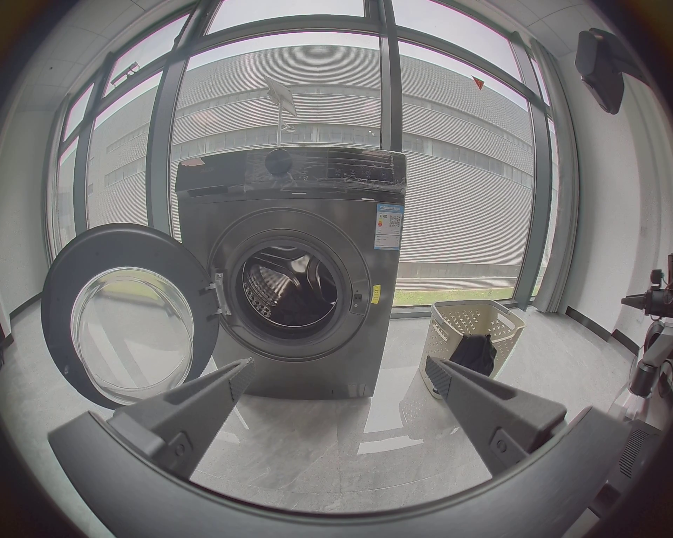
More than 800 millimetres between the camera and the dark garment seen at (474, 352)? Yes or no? No
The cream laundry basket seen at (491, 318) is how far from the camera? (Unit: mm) Approx. 691 millimetres
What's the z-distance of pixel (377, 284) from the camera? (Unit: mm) Approx. 472 millimetres
